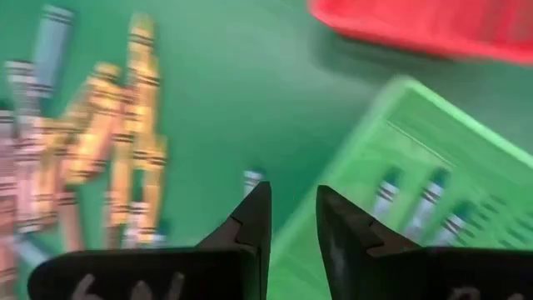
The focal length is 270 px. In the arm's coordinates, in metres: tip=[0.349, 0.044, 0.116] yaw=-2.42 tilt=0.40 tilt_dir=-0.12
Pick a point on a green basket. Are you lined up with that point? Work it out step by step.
Green basket: at (425, 167)
Spot straight below the gripper: (317, 169)
Offset right in the image ≈ 0.072 m
Offset up in the image ≈ 0.003 m
Image right, in the arm's axes = (cos(yaw), sin(yaw)) = (cos(-2.42), sin(-2.42)) = (-0.751, -0.661)
Image up, in the arm's axes = (-sin(yaw), cos(yaw)) = (0.661, -0.751)
Move = offset right × image right + offset up × image up = 0.072 × (-0.751, -0.661) + 0.003 × (0.661, -0.751) = (-0.052, -0.050) m
New position = tip + move = (0.349, 0.044) + (-0.052, -0.050) = (0.297, -0.006) m
Length of the move = √((-0.052)² + (-0.050)²) = 0.072 m
Lined up (within 0.02 m)? 0.072 ≥ 0.02, so no
